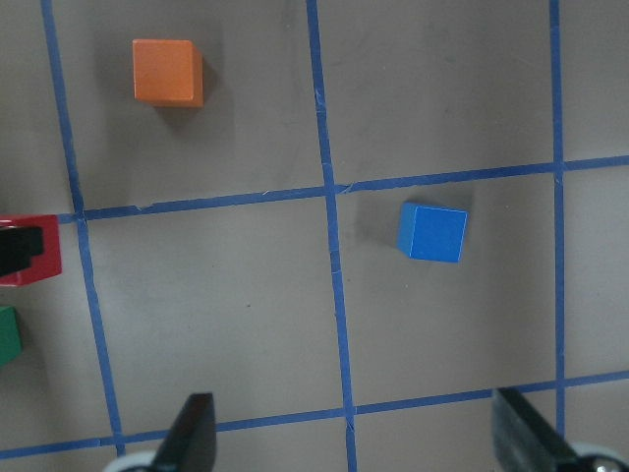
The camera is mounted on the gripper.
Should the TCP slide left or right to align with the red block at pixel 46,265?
left
